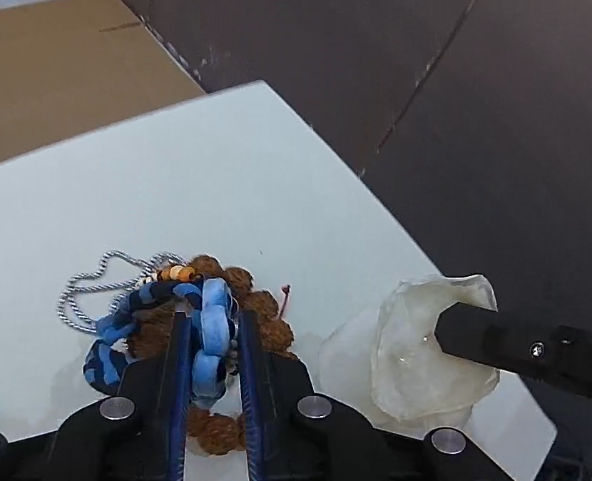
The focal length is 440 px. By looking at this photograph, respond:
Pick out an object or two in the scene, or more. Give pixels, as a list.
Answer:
- brown bead bracelet [268,321]
- clear plastic bag [414,364]

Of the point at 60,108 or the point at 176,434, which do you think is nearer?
the point at 176,434

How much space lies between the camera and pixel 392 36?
62.1 cm

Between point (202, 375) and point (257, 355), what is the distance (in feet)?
0.07

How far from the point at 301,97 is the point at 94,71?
1.690 feet

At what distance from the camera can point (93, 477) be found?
0.189ft

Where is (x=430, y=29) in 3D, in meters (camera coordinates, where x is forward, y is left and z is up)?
(0.574, -0.210, 0.301)

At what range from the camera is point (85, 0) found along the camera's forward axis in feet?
3.48

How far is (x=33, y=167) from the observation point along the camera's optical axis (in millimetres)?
228

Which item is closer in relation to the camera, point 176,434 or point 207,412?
point 176,434

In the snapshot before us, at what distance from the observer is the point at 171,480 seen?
0.07 meters

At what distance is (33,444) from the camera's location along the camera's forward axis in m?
0.07

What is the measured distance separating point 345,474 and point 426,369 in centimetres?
9.4

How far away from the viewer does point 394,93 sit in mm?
666

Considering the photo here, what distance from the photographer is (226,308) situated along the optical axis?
12.6 centimetres

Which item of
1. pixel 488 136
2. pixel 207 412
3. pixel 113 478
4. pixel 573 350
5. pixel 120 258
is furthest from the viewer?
pixel 488 136

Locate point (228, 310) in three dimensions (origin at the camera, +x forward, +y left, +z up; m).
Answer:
(0.128, 0.020, -0.021)

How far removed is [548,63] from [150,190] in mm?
518
